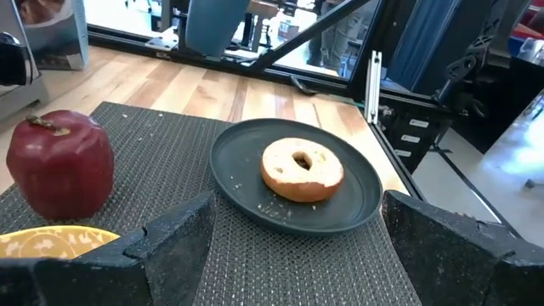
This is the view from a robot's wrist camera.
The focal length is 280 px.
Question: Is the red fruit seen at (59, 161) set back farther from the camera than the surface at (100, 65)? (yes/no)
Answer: no

